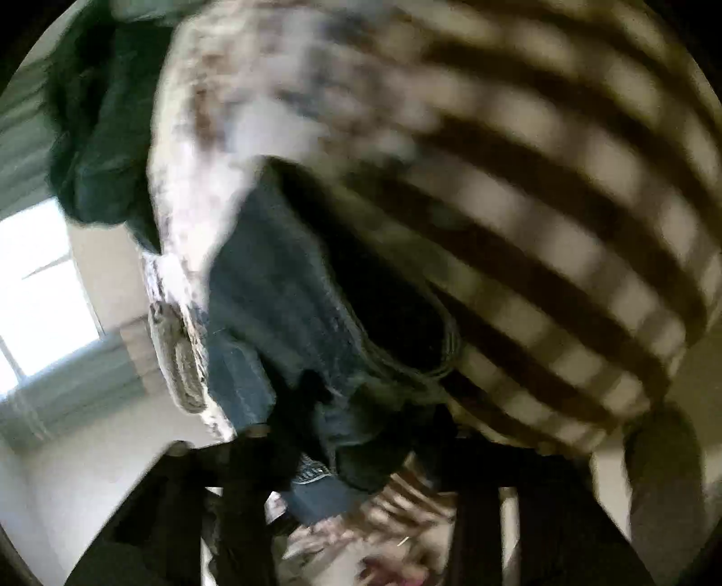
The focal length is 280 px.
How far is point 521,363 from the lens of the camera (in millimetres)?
98

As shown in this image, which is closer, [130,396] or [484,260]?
[484,260]

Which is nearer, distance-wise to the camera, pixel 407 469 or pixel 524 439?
pixel 524 439

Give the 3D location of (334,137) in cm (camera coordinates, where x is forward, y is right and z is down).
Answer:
(12.9, -1.3, -9.0)

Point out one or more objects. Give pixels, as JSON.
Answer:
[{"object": "pants", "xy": [289, 298]}, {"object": "bright window", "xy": [41, 289]}]

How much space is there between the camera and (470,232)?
99 millimetres

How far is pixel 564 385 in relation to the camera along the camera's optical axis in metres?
0.09

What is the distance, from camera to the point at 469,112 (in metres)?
0.08

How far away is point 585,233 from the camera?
6.7 cm

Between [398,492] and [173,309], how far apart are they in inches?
28.42

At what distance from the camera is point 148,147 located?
481mm

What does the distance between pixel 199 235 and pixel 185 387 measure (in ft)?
1.69

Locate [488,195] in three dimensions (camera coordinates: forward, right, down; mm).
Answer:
(89, 48, -40)

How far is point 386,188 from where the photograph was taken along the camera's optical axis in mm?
118

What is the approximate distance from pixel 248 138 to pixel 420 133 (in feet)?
0.53

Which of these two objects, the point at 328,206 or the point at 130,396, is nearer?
the point at 328,206

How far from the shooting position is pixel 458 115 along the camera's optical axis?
0.08 m

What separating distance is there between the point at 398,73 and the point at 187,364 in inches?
30.12
